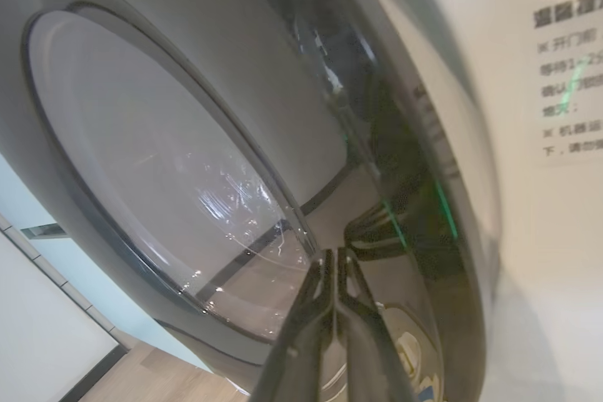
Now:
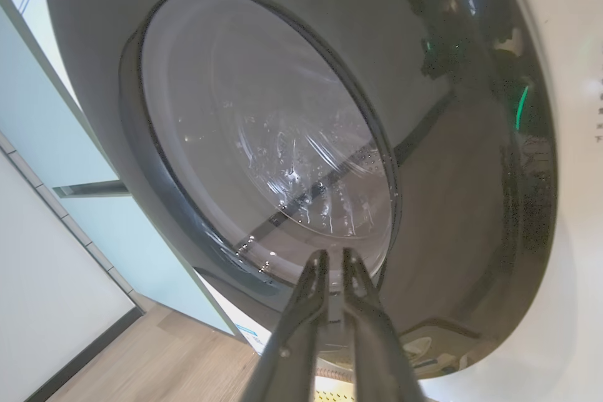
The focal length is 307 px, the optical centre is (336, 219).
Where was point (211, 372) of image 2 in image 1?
out of view
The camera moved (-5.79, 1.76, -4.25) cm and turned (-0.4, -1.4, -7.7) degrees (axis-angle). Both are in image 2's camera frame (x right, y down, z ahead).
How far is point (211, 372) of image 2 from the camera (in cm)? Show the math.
In image 1: out of view, so can't triangulate
Depth by eye ≈ 72.2 cm
